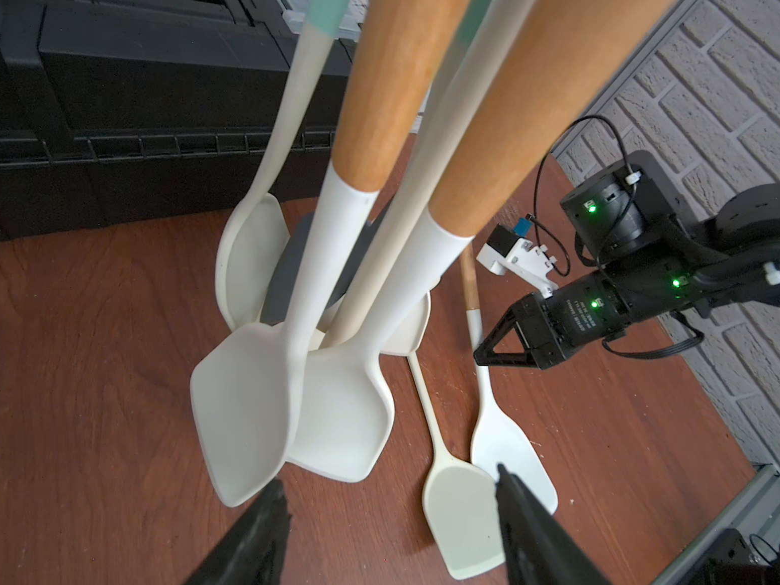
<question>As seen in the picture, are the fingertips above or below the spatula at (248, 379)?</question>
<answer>Below</answer>
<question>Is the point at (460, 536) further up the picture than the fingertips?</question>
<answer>No</answer>
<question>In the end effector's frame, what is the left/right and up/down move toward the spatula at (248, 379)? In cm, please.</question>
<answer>Left by 9.2 centimeters, down by 5.0 centimeters</answer>
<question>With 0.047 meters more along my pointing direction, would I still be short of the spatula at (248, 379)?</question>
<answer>Yes</answer>
